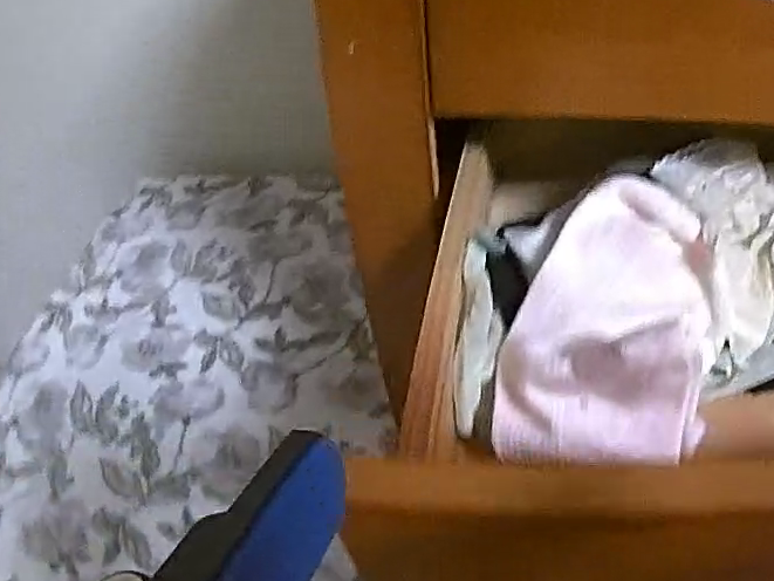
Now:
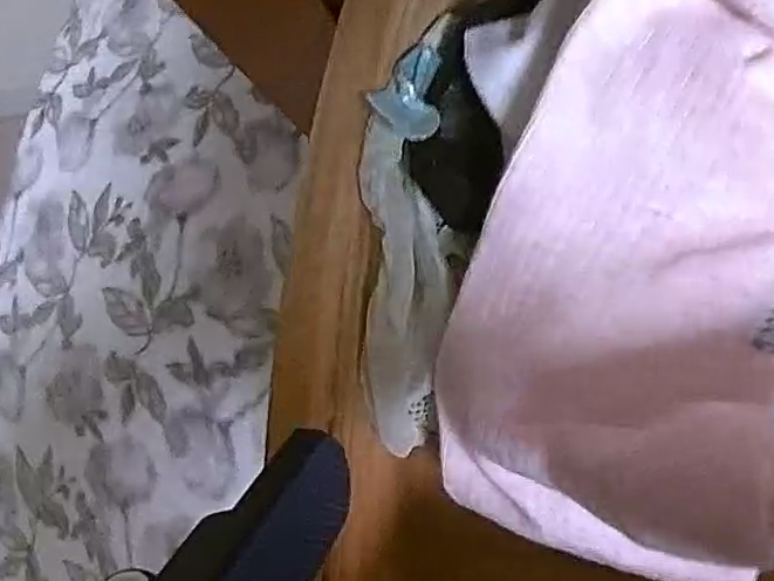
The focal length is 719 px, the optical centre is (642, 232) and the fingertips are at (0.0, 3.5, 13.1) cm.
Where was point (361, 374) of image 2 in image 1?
[456, 359]
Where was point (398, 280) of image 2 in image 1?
[480, 320]
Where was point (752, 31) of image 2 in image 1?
[655, 225]
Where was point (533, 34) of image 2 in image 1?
[544, 227]
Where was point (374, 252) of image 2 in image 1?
[464, 308]
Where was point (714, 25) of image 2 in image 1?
[636, 221]
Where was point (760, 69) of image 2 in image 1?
[660, 239]
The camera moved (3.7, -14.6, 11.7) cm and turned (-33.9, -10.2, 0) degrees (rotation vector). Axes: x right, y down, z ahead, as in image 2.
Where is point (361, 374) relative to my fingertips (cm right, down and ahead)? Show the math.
Same point in image 1: (456, 359)
Lens distortion: noticeable, but triangulation still works here
Corrected for the turn = (456, 359) rotated by (33.9, 10.2, 0) degrees = (583, -85)
Shift in y = -85 - 374 = -459 px
Pixels from centre = -85 - 232 = -317 px
Depth = (focal length * move down - pixels from centre * move ahead) / shift = (719 * (-14.6) - (-317) * 11.7) / (-459) = (-10497.4 - (-3708.9)) / (-459) = -6788.5 / (-459) = 14.8 cm
Right of the camera ≈ -6.2 cm
Down from the camera ≈ 3.1 cm
From the fingertips = (right, down, depth) - fingertips = (-6.2, 3.1, 14.8) - (0.0, 3.5, 13.1) = (-6.2, -0.4, 1.7) cm
Between the fingers? no
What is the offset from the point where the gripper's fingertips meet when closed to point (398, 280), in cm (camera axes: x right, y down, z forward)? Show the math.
Same point in image 1: (480, 320)
Lens distortion: small
Corrected for the turn = (480, 320) rotated by (33.9, 10.2, 0) degrees = (604, -131)
Shift in y = -131 - 280 = -411 px
Pixels from centre = -131 - 232 = -363 px
Depth = (focal length * move down - pixels from centre * move ahead) / shift = (719 * (-14.6) - (-363) * 11.7) / (-411) = (-10497.4 - (-4247.1)) / (-411) = -6250.3 / (-411) = 15.2 cm
Right of the camera ≈ -5.4 cm
Down from the camera ≈ 1.1 cm
From the fingertips = (right, down, depth) - fingertips = (-5.4, 1.1, 15.2) - (0.0, 3.5, 13.1) = (-5.4, -2.4, 2.1) cm
Between the fingers? no
